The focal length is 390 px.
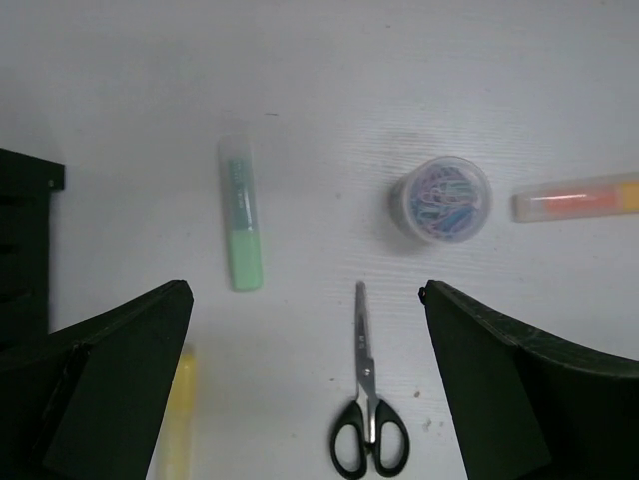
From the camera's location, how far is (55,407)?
7.5 cm

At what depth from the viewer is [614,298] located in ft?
1.040

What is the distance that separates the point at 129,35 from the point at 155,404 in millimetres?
295

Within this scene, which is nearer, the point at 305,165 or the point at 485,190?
the point at 485,190

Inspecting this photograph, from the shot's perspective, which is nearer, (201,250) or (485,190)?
(485,190)

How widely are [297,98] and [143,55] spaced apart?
0.406 feet

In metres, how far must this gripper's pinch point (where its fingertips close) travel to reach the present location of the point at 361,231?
0.167

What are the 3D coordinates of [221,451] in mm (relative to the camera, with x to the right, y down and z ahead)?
(-82, 166, 314)

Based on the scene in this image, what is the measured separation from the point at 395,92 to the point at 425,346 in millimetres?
203

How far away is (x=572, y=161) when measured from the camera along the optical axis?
31.1 centimetres

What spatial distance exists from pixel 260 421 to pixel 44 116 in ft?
0.962

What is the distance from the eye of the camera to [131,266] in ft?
1.004

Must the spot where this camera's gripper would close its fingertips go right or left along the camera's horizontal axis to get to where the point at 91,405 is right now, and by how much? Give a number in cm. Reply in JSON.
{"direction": "left", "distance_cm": 4.6}

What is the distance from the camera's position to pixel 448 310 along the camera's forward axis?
0.404 ft

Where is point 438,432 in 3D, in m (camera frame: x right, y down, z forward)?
(0.095, 0.153, 0.318)

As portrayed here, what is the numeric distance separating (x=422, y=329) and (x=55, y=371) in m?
0.277

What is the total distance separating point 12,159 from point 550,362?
31.1 cm

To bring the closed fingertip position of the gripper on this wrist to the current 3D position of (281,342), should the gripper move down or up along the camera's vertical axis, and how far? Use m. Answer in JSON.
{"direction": "down", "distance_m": 0.061}

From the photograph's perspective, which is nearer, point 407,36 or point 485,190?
point 485,190

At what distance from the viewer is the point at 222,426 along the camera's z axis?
12.32 inches

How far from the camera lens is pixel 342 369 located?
1.028ft

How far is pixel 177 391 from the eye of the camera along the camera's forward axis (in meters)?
0.297

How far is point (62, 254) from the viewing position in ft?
0.998

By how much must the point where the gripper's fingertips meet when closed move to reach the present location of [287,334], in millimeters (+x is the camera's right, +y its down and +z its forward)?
(-22, 54, 162)

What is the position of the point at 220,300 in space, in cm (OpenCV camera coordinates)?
(-8.1, 4.3, 30.9)
